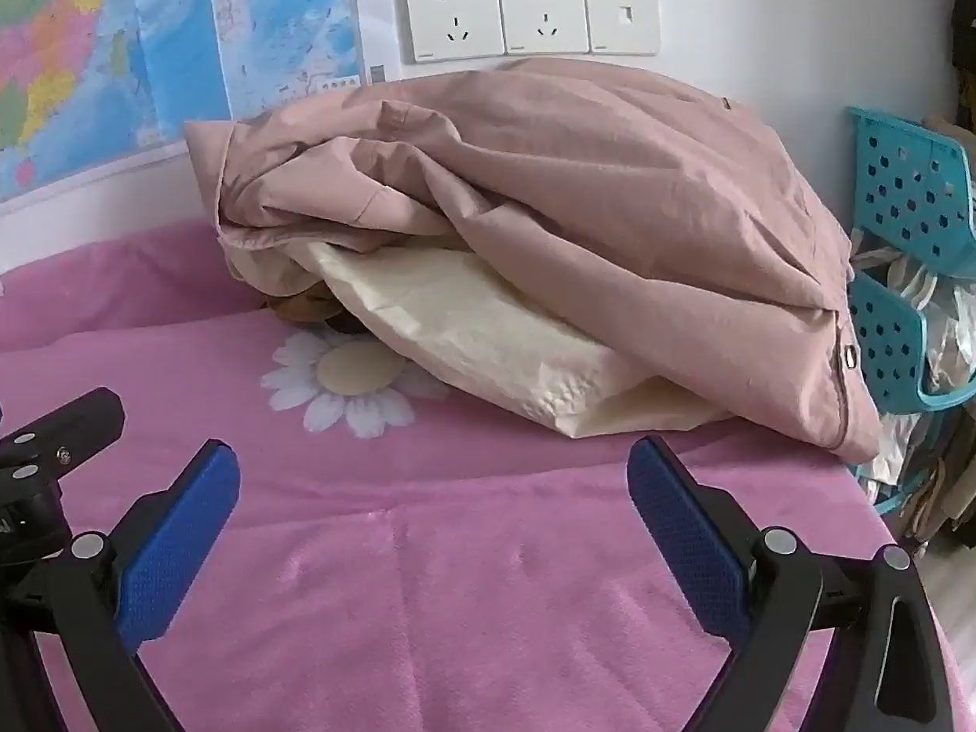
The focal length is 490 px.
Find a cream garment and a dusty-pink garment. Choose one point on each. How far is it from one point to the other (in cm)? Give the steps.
Cream garment: at (478, 335), depth ~ 27.5 cm
Dusty-pink garment: at (588, 194), depth ~ 25.9 cm
Offset across the image ~ 10.1 cm
Depth offset = 27.5 - 25.9 = 1.6 cm
Total distance = sqrt(offset across the image**2 + depth offset**2) = sqrt(10.1**2 + 1.6**2) = 10.2 cm
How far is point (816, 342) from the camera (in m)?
0.197
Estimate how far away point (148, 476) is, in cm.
26.0
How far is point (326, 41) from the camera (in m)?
0.396
